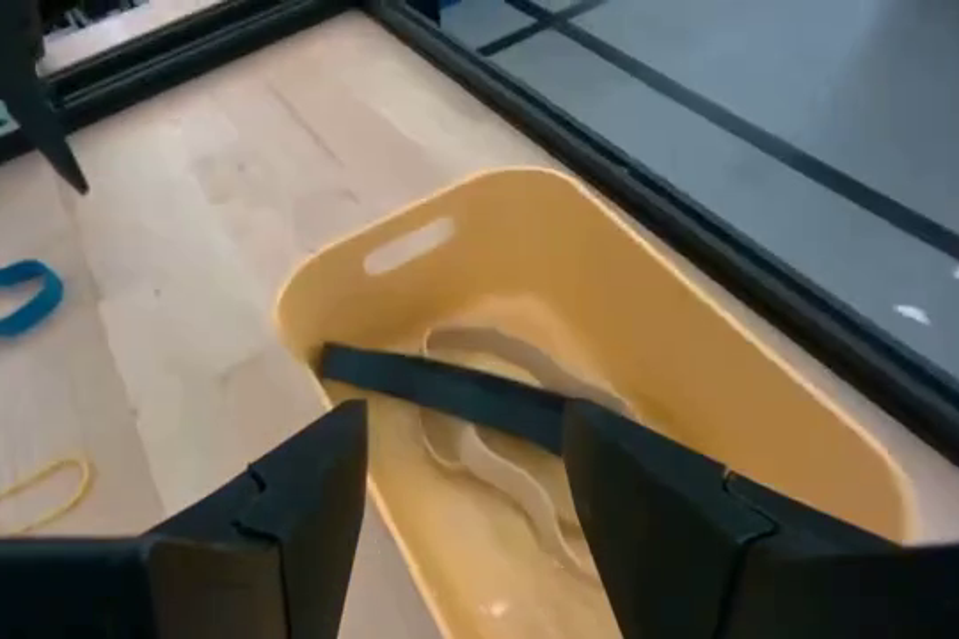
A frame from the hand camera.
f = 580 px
To get my fingers lined up with the yellow bin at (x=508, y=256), which way and how far do I move sideways? -> right 3.9 cm
If we only count the gripper's forward direction, how far is the yellow bin from the fingertips? -> around 18.8 cm
